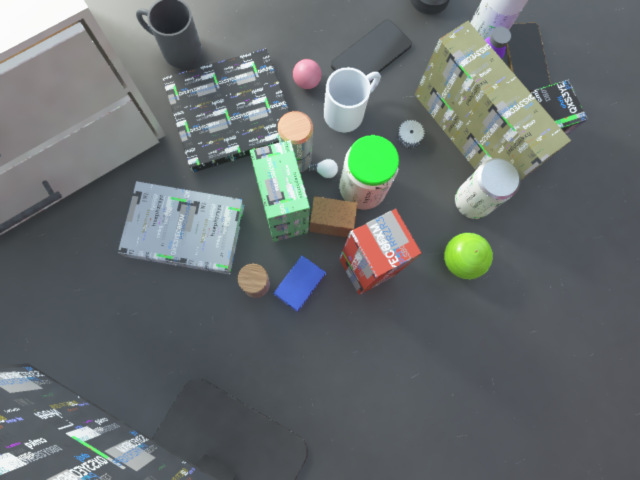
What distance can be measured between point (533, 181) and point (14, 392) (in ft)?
2.727

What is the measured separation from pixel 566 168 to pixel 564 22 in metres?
0.295

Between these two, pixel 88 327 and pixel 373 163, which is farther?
pixel 88 327

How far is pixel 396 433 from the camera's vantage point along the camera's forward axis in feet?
2.631

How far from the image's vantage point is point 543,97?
0.812 meters

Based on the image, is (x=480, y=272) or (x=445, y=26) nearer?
(x=480, y=272)

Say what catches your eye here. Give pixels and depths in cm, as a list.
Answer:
- box (378,251): 66.4 cm

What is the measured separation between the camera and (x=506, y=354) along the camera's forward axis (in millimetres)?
835

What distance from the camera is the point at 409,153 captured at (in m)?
0.905

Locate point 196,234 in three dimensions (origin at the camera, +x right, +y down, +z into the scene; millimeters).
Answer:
(-198, -9, 823)

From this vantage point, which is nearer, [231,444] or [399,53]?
[231,444]

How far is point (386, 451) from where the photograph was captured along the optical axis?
0.796 m

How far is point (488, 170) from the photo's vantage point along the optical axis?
77.3cm

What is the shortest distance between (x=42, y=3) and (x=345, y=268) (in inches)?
21.33

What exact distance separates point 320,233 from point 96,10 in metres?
0.586

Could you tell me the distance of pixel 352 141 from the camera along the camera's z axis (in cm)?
90.6

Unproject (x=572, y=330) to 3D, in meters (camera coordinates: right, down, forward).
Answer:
(0.417, 0.149, 0.848)

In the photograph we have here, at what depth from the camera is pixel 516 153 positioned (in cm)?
77.0
